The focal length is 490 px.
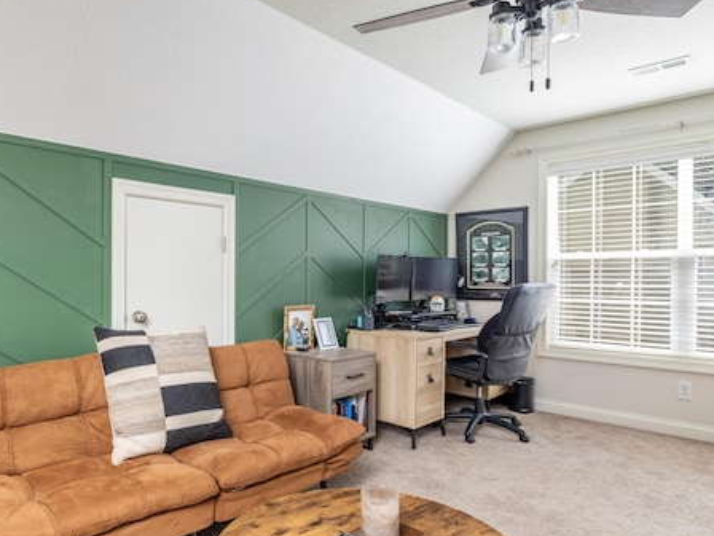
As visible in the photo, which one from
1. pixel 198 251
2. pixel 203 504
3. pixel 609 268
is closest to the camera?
pixel 203 504

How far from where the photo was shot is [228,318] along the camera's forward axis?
3.20 m

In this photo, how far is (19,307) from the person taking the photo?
224 centimetres

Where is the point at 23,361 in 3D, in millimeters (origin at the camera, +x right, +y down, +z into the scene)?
(-1655, 460, 2247)

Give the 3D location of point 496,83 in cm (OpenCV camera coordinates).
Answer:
(94, -127, 366)

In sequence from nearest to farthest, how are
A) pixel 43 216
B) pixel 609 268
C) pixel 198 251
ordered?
pixel 43 216, pixel 198 251, pixel 609 268

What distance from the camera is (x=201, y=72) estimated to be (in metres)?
2.59

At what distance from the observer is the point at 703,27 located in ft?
9.81

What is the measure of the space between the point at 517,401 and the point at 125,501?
377cm

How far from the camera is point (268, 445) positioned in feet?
7.37

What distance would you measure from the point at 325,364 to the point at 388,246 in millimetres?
1784

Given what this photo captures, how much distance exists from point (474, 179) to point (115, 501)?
14.4ft

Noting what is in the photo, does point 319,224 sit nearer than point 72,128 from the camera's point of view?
No

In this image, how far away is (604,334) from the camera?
14.8 ft

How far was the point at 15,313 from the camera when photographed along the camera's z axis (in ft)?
7.30

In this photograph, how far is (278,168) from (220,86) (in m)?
0.82

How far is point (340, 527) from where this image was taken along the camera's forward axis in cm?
148

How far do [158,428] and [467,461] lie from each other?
6.80 feet

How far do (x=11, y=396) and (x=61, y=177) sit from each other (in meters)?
1.12

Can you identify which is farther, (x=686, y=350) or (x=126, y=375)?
(x=686, y=350)

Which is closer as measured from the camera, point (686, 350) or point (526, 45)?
point (526, 45)

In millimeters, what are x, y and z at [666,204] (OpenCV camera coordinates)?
(2404, -481, 4266)

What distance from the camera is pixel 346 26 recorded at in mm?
2745
